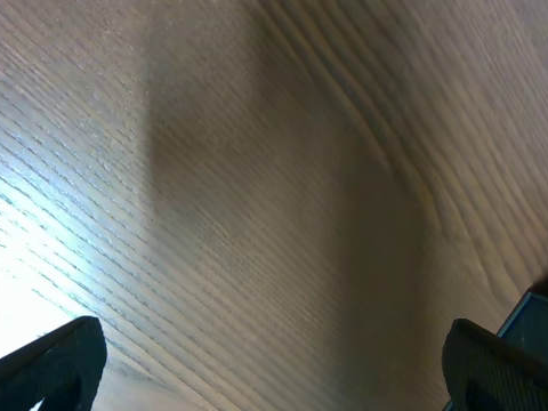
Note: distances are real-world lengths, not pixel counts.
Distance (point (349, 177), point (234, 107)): 81mm
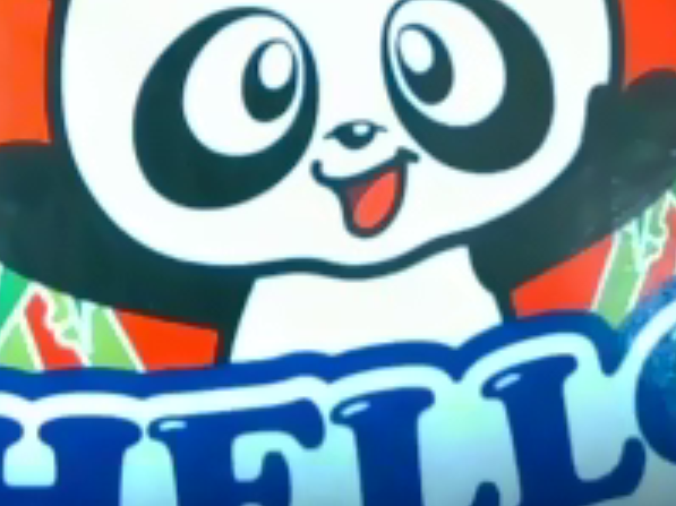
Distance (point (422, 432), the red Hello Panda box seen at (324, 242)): 12mm
